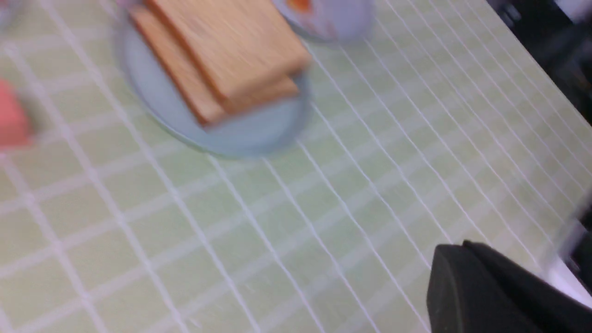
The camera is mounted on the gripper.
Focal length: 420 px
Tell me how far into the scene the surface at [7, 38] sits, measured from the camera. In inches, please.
13.7 in
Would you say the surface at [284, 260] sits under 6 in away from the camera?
nope
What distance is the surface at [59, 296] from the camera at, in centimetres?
28.8 cm
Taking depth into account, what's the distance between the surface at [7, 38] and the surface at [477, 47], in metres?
0.647 m
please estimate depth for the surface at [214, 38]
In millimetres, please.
384 mm
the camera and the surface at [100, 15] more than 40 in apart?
nope
